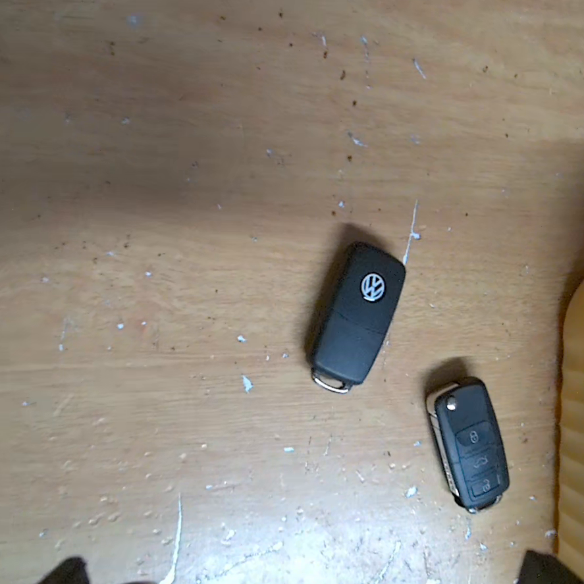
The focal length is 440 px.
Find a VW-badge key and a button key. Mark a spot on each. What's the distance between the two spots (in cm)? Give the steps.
VW-badge key: pixel (357, 316), depth: about 21.3 cm
Button key: pixel (470, 447), depth: about 23.3 cm
Gap across the image: about 8.9 cm
Depth gap = 23.3 - 21.3 = 2.0 cm
Straight-line distance = sqrt(gap across the image^2 + depth gap^2) = sqrt(8.9^2 + 2.0^2) = 9.1 cm
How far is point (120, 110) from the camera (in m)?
0.199
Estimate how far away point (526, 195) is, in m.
0.254
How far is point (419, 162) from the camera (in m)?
0.236
